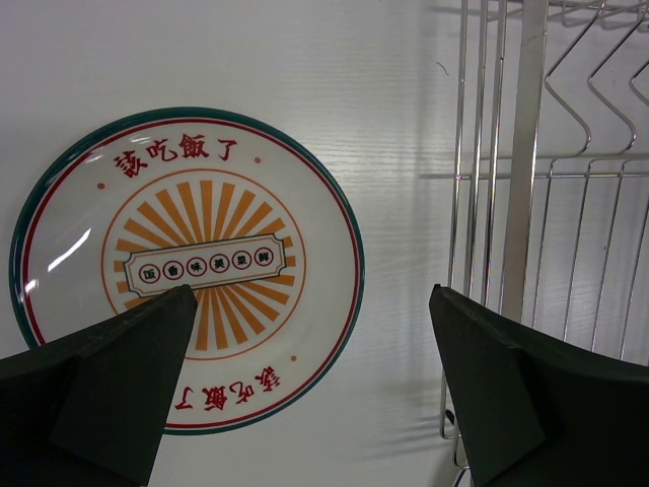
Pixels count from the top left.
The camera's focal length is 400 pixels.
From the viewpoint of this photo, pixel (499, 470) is 0.091 metres away.
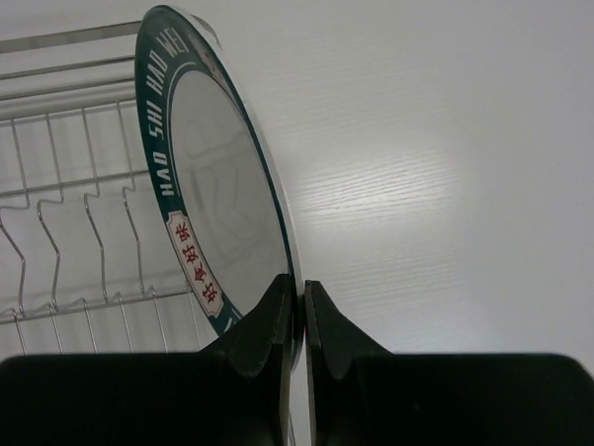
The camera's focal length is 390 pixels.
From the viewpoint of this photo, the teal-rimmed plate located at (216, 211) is 0.213 metres away.
